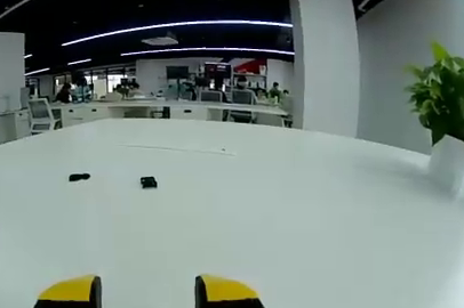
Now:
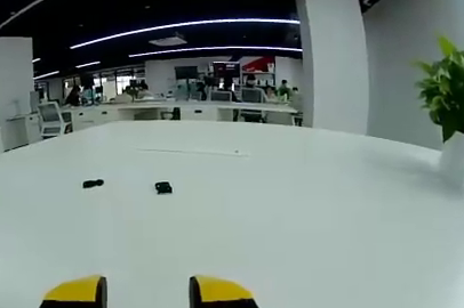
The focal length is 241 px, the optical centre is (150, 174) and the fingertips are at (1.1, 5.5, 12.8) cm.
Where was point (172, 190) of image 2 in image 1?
[157, 185]
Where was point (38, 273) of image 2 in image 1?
[26, 269]
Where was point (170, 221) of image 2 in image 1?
[158, 217]
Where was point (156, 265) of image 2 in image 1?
[144, 260]
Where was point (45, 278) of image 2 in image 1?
[34, 276]
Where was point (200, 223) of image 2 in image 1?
[188, 218]
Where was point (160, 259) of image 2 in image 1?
[148, 254]
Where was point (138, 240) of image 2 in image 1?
[126, 234]
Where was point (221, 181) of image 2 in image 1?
[209, 179]
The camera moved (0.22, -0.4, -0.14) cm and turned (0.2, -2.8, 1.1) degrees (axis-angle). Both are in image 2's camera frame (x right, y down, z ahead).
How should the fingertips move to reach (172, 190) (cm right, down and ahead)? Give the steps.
Match in image 1: (157, 185)
Lens distortion: small
Corrected for the turn = (157, 185) rotated by (-0.2, 2.8, -1.1) degrees = (169, 186)
Parallax in y = 186 - 190 = -4 px, too small to triangulate
Depth by eye ≈ 32.3 cm
Right of the camera = (x - centre x) × depth / focal length = (172 - 150) × 32.3 / 241 = 2.9 cm
Down from the camera = (y - centre y) × depth / focal length = (190 - 174) × 32.3 / 241 = 2.1 cm
From the fingertips = (right, down, depth) - fingertips = (2.9, 2.1, 32.3) - (1.1, 5.5, 12.8) = (1.8, -3.4, 19.5) cm
Is that point where the fingertips would close? no
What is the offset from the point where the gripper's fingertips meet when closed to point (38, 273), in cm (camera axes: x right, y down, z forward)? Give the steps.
Match in image 1: (26, 269)
Lens distortion: too large to triangulate
Depth by eye ≈ 17.9 cm
Right of the camera ≈ -9.7 cm
Down from the camera ≈ 8.6 cm
From the fingertips = (right, down, depth) - fingertips = (-9.7, 8.6, 17.9) - (1.1, 5.5, 12.8) = (-10.8, 3.1, 5.1) cm
Is that point where the fingertips would close? no
